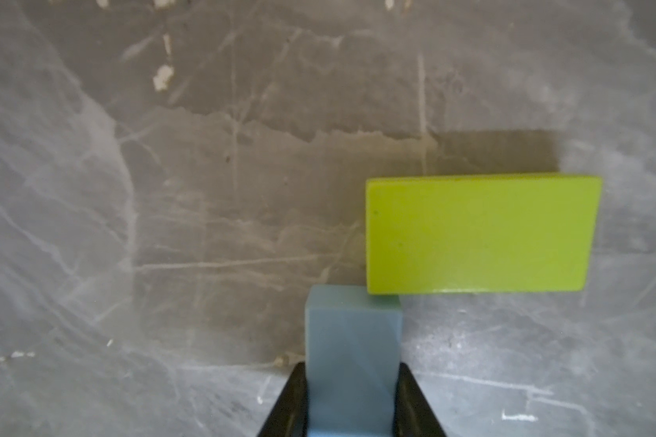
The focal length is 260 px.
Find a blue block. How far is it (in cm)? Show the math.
Location: (353, 321)
Edges: (307, 378), (397, 378)
Size in the image = 397 − 307 = 90 px
True size ≈ 2.7 cm
Distance from the camera = focal length × true size / size in the image = 260 × 2.7 / 90 = 7.8 cm
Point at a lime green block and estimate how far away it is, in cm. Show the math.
Location: (474, 233)
Edges: (366, 235), (593, 231)
Size in the image = √((593 − 366)² + (235 − 231)²) = 227 px
True size ≈ 6.0 cm
Distance from the camera = focal length × true size / size in the image = 260 × 6.0 / 227 = 6.9 cm
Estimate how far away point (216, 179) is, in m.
0.085
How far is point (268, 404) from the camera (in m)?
0.104
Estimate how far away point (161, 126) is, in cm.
8.2
